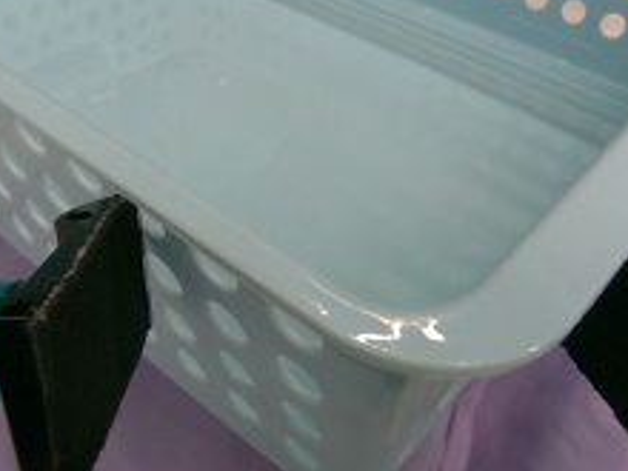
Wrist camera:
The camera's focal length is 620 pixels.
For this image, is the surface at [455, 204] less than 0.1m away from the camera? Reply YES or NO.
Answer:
NO.
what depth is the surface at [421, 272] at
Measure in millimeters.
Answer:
179mm.
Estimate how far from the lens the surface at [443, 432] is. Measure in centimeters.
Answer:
16.0cm.
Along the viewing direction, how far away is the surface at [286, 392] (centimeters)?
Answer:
9.8cm.
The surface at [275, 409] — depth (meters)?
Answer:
0.104m.
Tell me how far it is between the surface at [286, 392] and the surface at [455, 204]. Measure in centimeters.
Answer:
11.7cm.
